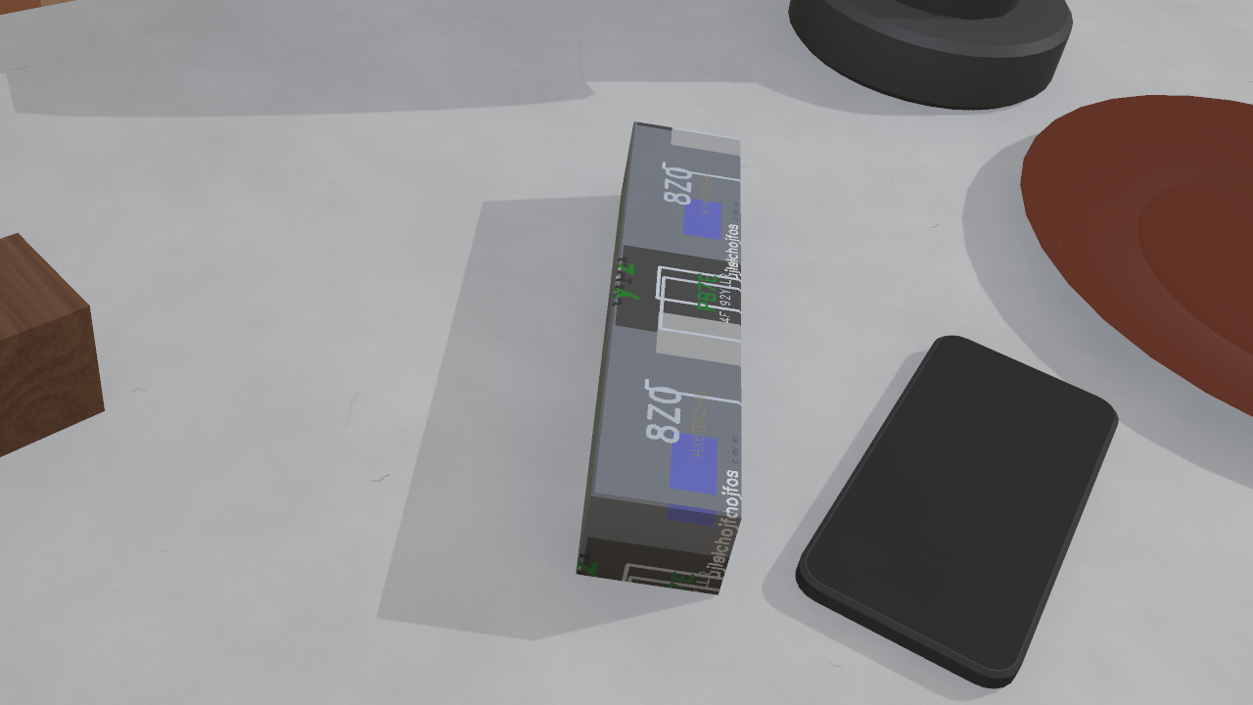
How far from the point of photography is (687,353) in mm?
428

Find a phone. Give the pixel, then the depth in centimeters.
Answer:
(962,510), 43.2 centimeters

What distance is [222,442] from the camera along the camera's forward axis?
41.8 centimetres

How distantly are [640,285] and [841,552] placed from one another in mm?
111

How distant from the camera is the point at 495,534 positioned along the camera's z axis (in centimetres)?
40.7

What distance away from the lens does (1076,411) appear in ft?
1.57

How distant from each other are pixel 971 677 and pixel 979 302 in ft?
0.62

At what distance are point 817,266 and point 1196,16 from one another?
0.39 m

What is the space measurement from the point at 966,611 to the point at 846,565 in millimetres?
38

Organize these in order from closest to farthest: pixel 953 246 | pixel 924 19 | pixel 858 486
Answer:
pixel 858 486, pixel 953 246, pixel 924 19

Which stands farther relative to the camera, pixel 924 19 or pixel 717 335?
pixel 924 19

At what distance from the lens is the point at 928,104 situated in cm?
64.7

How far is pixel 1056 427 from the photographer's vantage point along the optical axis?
1.544 ft

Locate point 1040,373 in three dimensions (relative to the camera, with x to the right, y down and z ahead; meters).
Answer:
(0.151, 0.008, 0.492)

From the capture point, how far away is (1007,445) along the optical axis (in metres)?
0.46

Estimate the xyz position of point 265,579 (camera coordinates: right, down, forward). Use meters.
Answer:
(-0.102, 0.064, 0.381)

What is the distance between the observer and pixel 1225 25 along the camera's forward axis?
0.78m

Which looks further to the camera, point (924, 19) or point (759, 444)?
point (924, 19)
